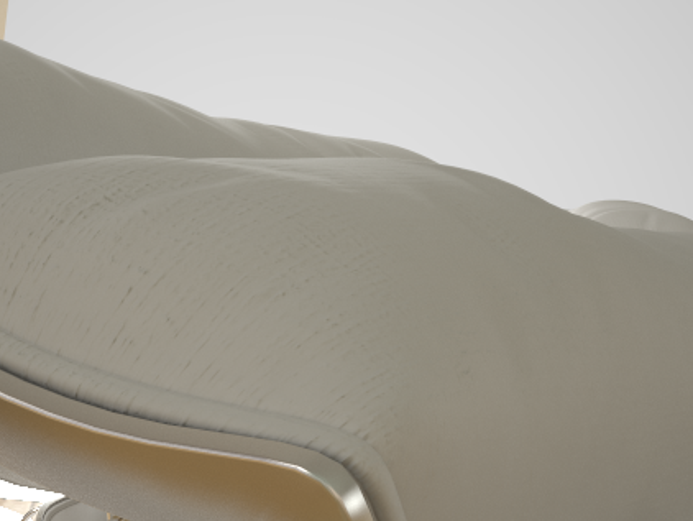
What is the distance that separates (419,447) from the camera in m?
0.21

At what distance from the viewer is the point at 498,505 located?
24cm

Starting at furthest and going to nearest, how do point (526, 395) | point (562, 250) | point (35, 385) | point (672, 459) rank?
point (672, 459) > point (562, 250) > point (526, 395) > point (35, 385)

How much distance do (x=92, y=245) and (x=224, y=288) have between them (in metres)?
0.02

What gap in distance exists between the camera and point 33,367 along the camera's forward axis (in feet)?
0.74

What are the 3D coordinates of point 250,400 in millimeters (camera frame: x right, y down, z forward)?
(-14, 20, 212)

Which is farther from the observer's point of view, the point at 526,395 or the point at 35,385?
the point at 526,395

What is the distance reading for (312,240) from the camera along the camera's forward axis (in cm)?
24

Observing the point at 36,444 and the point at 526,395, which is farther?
the point at 526,395

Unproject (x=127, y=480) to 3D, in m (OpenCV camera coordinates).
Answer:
(-0.03, 0.03, 0.22)

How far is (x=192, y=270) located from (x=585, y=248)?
0.39ft

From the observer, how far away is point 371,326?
221mm

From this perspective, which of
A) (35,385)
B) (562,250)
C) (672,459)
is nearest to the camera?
(35,385)

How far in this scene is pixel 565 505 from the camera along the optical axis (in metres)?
0.27

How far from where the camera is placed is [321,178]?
0.91 feet

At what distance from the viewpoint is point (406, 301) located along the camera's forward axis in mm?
232

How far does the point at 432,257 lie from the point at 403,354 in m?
0.04

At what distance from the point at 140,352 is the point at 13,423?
23mm

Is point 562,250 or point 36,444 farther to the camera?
point 562,250

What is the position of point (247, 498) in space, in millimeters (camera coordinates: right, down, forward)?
(-14, 34, 205)

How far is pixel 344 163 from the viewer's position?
32 cm

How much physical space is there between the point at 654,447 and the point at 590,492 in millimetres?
43

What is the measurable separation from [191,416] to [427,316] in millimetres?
44
